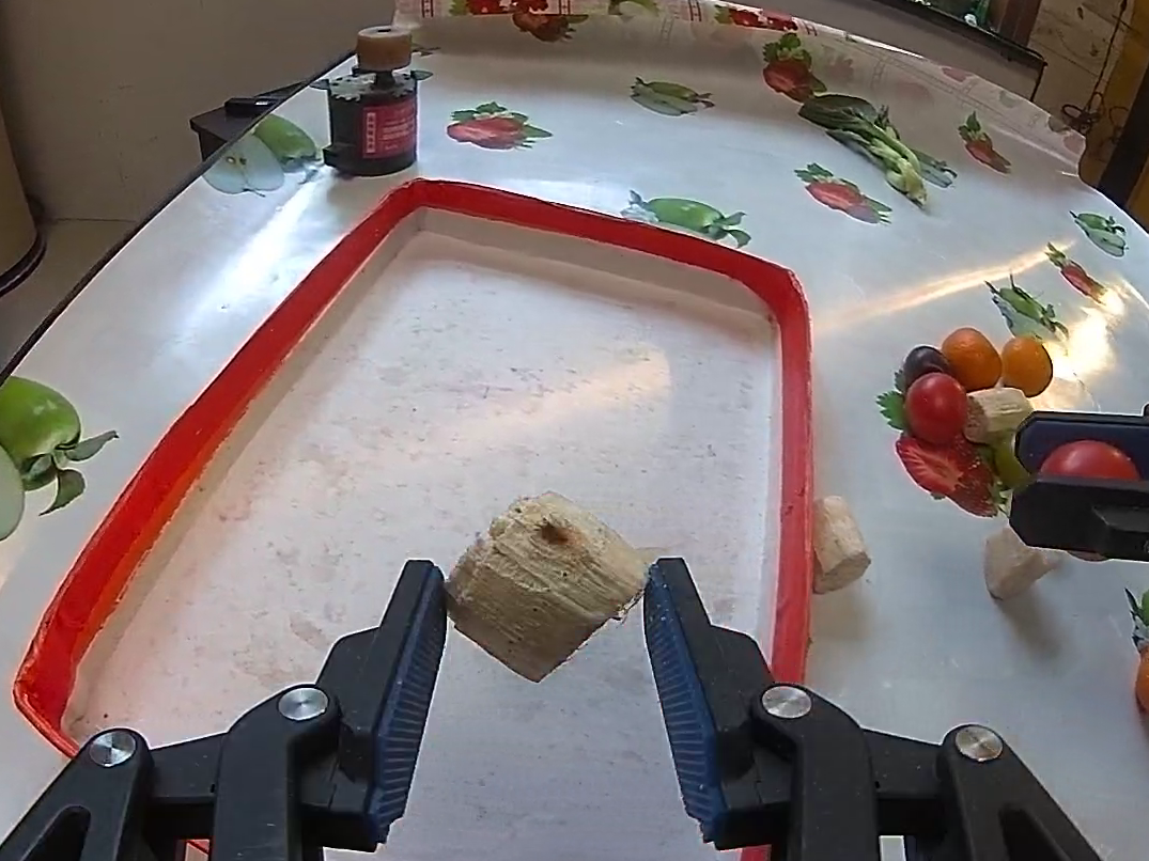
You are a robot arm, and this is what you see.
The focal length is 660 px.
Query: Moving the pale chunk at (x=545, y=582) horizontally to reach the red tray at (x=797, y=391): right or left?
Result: right
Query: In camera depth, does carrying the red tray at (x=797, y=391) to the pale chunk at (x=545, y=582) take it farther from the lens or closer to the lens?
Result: closer
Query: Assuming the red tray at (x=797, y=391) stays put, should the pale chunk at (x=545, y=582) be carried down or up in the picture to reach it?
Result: up
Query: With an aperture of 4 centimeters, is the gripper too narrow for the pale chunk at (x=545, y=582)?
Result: no
